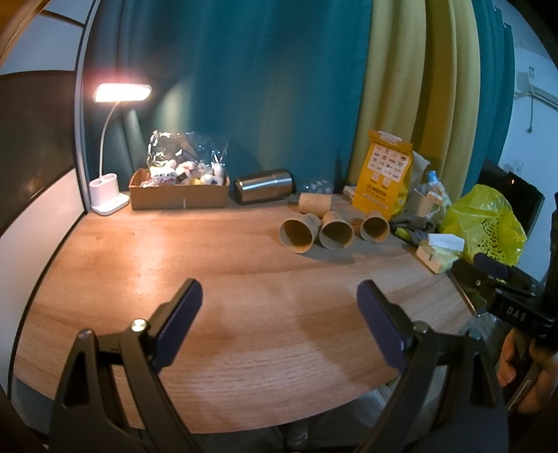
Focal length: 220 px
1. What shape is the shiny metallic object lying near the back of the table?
A cylinder
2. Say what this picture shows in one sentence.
It shows a mostly clear wooden table with assorted items along its back and right side, seen from behind dark gripper jaws, with curtains in the background.
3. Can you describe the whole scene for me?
A wooden table with rounded edges stands in front of tall teal and yellow curtains, with most of its middle left clear. Along the far side are a lit lamp, a brown box of small items with clear plastic, a metallic cylinder, some brown cups lying on their sides and a yellow bag. Dark gripper jaws show at the bottom, and a hand is near a black device on the right.
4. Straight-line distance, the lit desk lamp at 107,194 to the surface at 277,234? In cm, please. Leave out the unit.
45.5
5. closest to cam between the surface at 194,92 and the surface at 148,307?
surface at 148,307
